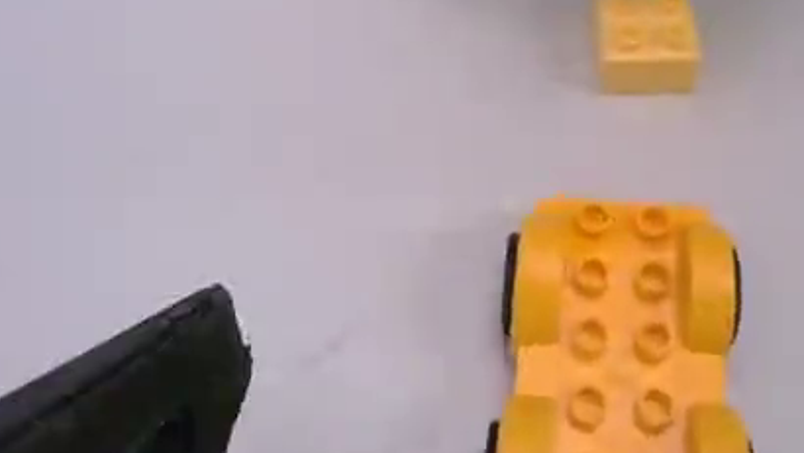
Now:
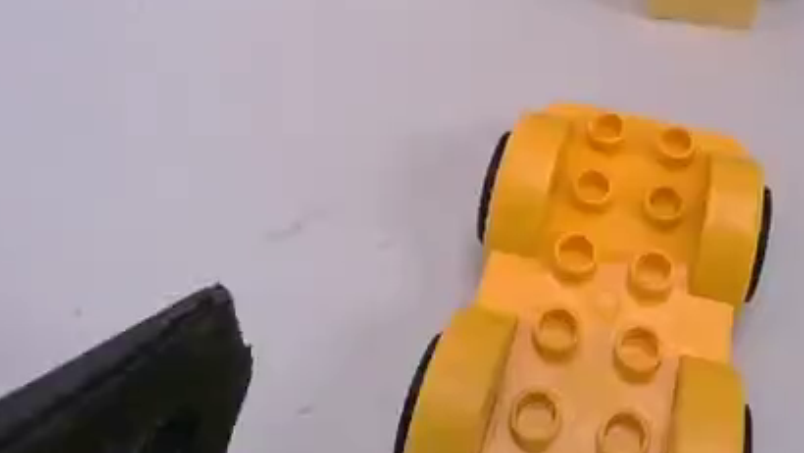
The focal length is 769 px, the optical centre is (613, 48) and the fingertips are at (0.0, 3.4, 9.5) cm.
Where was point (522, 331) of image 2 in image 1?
[559, 411]
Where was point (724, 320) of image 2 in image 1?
[717, 369]
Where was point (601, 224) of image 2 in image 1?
[605, 305]
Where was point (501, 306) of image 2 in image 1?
[539, 392]
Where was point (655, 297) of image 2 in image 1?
[660, 360]
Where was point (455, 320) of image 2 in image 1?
[507, 410]
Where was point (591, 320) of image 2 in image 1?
[612, 391]
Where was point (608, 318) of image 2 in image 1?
[626, 386]
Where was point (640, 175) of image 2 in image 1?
[629, 255]
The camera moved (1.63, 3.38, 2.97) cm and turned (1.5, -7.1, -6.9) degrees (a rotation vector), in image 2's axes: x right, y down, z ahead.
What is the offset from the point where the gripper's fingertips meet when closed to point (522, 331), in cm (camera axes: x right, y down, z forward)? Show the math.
Match in image 1: (559, 411)
Lens distortion: small
Without the rotation = (559, 411) rotated by (-1.5, 7.1, 6.9) degrees = (609, 431)
Disparity in y = 431 − 331 = 100 px
Pixels from centre = 431 − 48 = 383 px
Depth = (focal length × move down − pixels from centre × move ahead) ÷ disparity = (769 × 3.38 − 383 × 2.97) ÷ 100 = (2599.22 − 1137.51) ÷ 100 = 1461.71 ÷ 100 = 14.6 cm
Right of the camera = (x − centre x) × depth ÷ focal length = (522 − 613) × 14.6 ÷ 769 = -1.7 cm
Down from the camera = (y − centre y) × depth ÷ focal length = (331 − 48) × 14.6 ÷ 769 = 5.4 cm
Offset = (right, down, depth) − fingertips = (-1.7, 5.4, 14.6) − (0.0, 3.4, 9.5) = (-1.7, 2.0, 5.1) cm
Between the fingers? no
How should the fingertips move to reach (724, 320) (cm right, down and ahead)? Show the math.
Match in image 1: (717, 369)
Lens distortion: small
Without the rotation = (717, 369) rotated by (-1.5, 7.1, 6.9) degrees = (775, 417)
Disparity in y = 417 − 320 = 97 px
Pixels from centre = 417 − 48 = 369 px
Depth = (focal length × move down − pixels from centre × move ahead) ÷ disparity = (769 × 3.38 − 369 × 2.97) ÷ 97 = (2599.22 − 1095.93) ÷ 97 = 1503.29 ÷ 97 = 15.5 cm
Right of the camera = (x − centre x) × depth ÷ focal length = (724 − 613) × 15.5 ÷ 769 = 2.2 cm
Down from the camera = (y − centre y) × depth ÷ focal length = (320 − 48) × 15.5 ÷ 769 = 5.5 cm
Offset = (right, down, depth) − fingertips = (2.2, 5.5, 15.5) − (0.0, 3.4, 9.5) = (2.2, 2.1, 6.0) cm
Between the fingers? no
